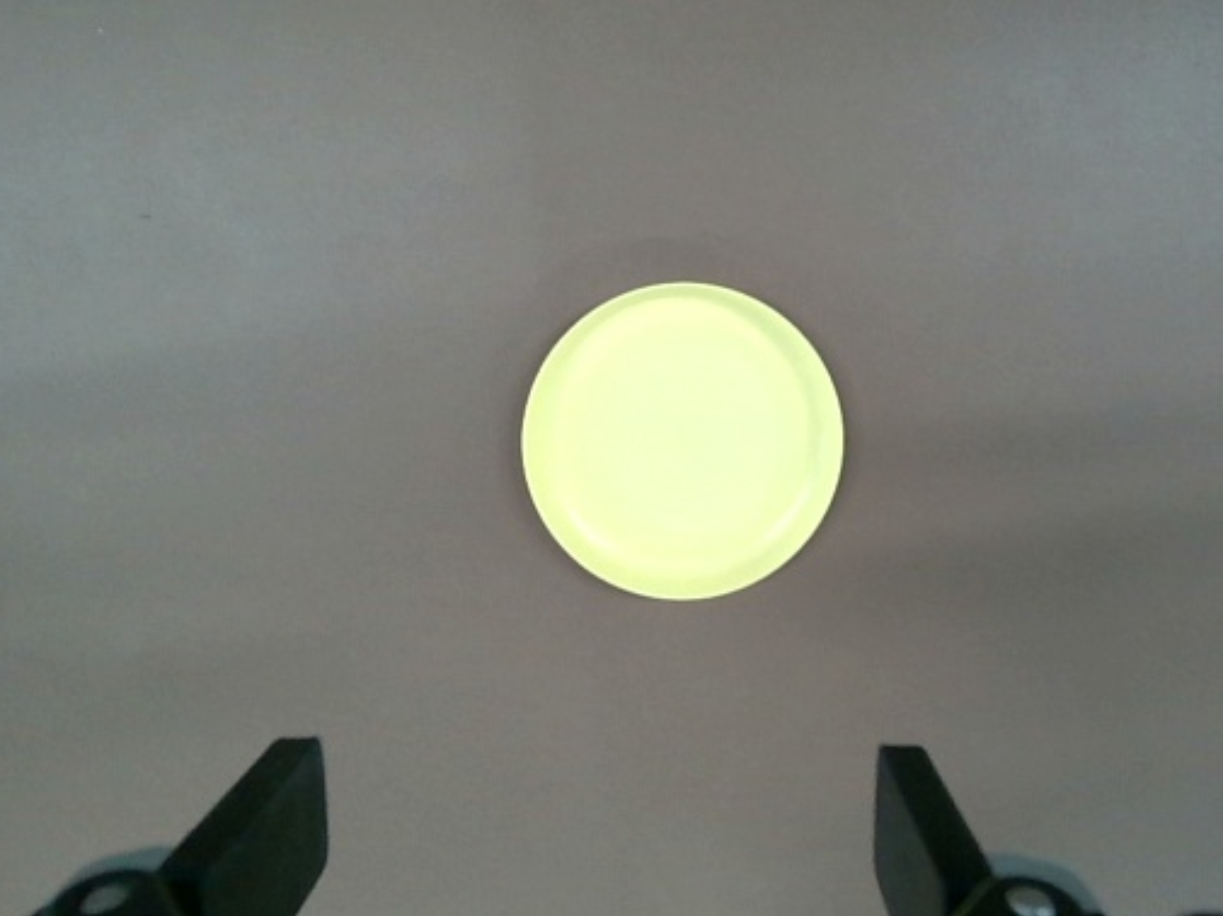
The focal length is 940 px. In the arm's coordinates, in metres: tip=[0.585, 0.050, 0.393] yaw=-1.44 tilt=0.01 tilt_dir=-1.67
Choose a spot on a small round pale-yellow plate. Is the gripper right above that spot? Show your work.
Small round pale-yellow plate: at (684, 437)
Spot straight below the gripper: (638, 451)
Offset right in the image: about 0.027 m
Offset up in the image: about 0.008 m
Image right, in the arm's axes = (cos(yaw), sin(yaw)) = (cos(-1.44), sin(-1.44)) = (0.130, -0.991)
Image up, in the arm's axes = (-sin(yaw), cos(yaw)) = (0.991, 0.130)
Move = offset right * image right + offset up * image up = 0.027 * (0.130, -0.991) + 0.008 * (0.991, 0.130) = (0.011, -0.026) m
Goal = tip + move = (0.585, 0.050) + (0.011, -0.026) = (0.596, 0.024) m
Distance to move = sqrt(0.011^2 + (-0.026)^2) = 0.028 m
Lined up (within 0.02 m)? 0.028 >= 0.02, so no
